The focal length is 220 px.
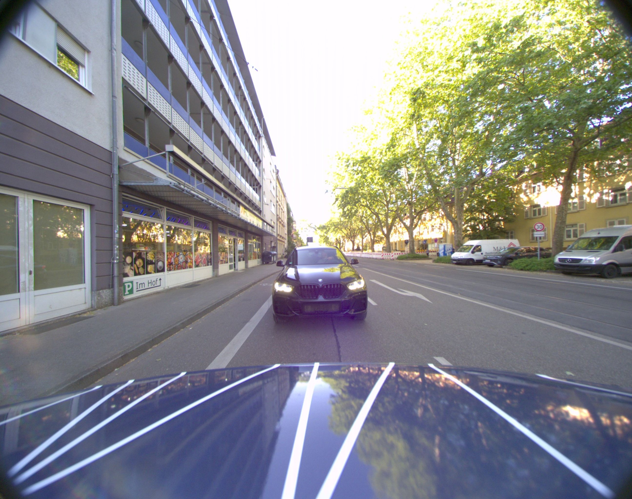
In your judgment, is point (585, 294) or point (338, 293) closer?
point (338, 293)

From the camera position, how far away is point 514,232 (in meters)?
30.0

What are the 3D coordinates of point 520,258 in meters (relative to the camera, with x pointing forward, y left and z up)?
(16.94, -15.55, -0.51)

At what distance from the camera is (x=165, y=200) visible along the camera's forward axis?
22.8 feet

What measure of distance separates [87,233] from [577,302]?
1293cm

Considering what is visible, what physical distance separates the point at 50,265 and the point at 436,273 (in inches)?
649

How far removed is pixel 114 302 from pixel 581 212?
36710 millimetres

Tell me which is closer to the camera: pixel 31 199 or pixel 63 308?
pixel 31 199

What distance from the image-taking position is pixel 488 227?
30.2 metres

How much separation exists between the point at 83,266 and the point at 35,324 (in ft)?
4.46

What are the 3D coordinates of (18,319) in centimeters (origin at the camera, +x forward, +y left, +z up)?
(391, 527, -119)

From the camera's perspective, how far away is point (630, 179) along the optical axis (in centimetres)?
1916

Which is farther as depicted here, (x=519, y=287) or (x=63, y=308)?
(x=519, y=287)

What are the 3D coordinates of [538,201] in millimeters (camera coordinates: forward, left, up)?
(26907, -26803, 6104)

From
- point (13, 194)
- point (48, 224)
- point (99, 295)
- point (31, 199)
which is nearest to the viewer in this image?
point (13, 194)

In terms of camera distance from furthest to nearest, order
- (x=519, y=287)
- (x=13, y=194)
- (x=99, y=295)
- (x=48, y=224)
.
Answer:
1. (x=519, y=287)
2. (x=99, y=295)
3. (x=48, y=224)
4. (x=13, y=194)

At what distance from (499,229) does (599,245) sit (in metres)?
21.1

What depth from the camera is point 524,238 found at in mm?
28644

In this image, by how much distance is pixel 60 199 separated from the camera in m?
4.48

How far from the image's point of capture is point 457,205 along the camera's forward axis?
79.2 ft

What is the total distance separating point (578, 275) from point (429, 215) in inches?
1560

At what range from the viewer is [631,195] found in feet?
62.7

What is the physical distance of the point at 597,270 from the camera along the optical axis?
1072 centimetres
